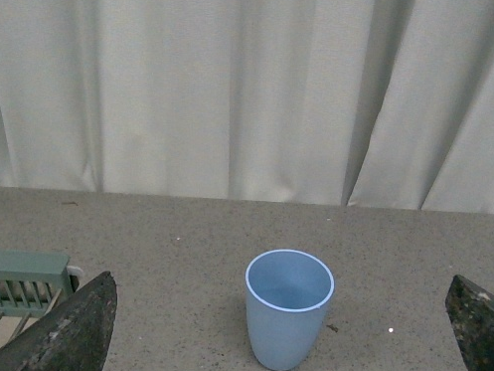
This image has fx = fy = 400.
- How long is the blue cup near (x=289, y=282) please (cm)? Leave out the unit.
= 12
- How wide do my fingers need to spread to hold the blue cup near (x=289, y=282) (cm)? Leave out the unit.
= 7
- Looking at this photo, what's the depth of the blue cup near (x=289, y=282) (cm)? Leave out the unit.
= 40
